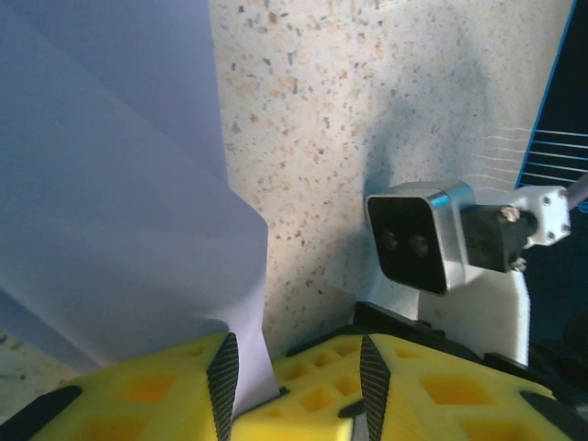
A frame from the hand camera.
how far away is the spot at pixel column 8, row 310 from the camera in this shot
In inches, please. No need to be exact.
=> The camera is separated from the spot at pixel column 8, row 310 by 3 in.
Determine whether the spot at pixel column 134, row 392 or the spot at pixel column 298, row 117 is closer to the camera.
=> Between the spot at pixel column 134, row 392 and the spot at pixel column 298, row 117, the one more in the foreground is the spot at pixel column 134, row 392.
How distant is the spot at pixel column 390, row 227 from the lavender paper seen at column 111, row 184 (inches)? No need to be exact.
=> The 3D distance between the lavender paper seen at column 111, row 184 and the spot at pixel column 390, row 227 comes to 4 in.
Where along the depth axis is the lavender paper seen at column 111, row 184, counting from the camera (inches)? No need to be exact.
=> Relative to the camera, the lavender paper seen at column 111, row 184 sits at a depth of 3 in.
